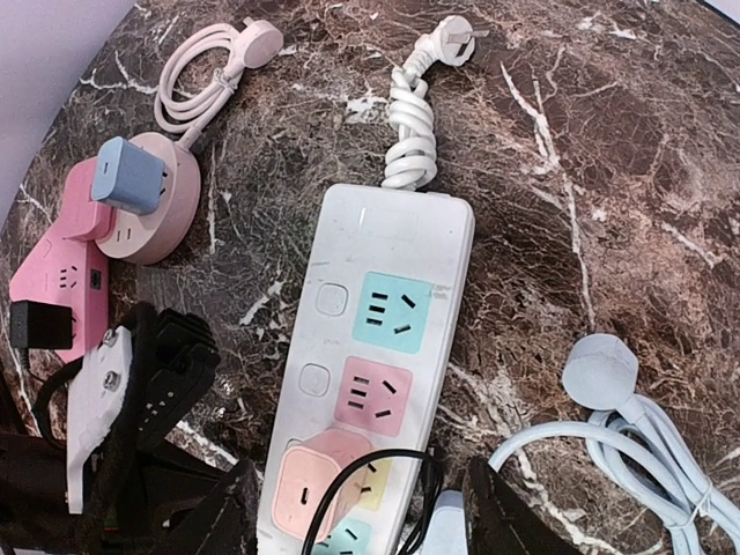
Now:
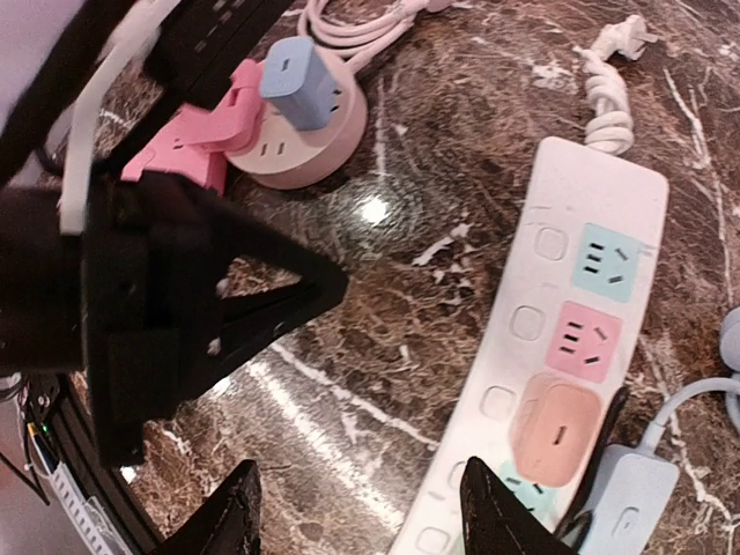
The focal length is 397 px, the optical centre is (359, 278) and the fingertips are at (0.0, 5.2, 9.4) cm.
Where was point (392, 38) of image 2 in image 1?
[219, 105]
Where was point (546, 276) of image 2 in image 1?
[327, 333]
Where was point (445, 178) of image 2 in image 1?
[262, 239]
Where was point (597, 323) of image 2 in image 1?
[384, 376]
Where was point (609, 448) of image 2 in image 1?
[444, 493]
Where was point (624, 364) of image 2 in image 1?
[423, 417]
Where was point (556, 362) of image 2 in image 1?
[346, 417]
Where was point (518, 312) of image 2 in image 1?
[305, 370]
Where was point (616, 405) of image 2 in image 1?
[427, 456]
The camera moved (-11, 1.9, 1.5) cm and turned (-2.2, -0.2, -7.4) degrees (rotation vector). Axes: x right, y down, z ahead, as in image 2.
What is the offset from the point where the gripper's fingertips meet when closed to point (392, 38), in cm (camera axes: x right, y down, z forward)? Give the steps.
Match in image 1: (219, 105)
Lens distortion: too large to triangulate
Estimated depth ≈ 24.5 cm
Right of the camera ≈ 2.3 cm
Down from the camera ≈ -16.9 cm
From the fingertips = (right, down, depth) - fingertips = (2.3, -16.9, 24.5) - (0.0, 5.2, 9.4) = (2.3, -22.1, 15.1) cm
If I closed now, would that point be between the fingertips? no
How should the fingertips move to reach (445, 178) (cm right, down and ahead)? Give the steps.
Match in image 1: (262, 239)
Lens distortion: small
Without the rotation = (262, 239) rotated by (2.2, 0.2, 7.4) degrees = (270, 211)
Disparity in x = 270 - 445 = -175 px
Pixels from centre = 270 - 359 = -89 px
Depth = (focal length * move right - pixels from centre * move ahead) / disparity = (397 * (-11) - (-89) * 1.5) / (-175) = (-4367 - (-133.5)) / (-175) = -4233.5 / (-175) = 24.2 cm
Right of the camera ≈ 5.5 cm
Down from the camera ≈ -6.3 cm
From the fingertips = (right, down, depth) - fingertips = (5.5, -6.3, 24.2) - (0.0, 5.2, 9.4) = (5.5, -11.5, 14.8) cm
If I closed now, would that point be between the fingertips? no
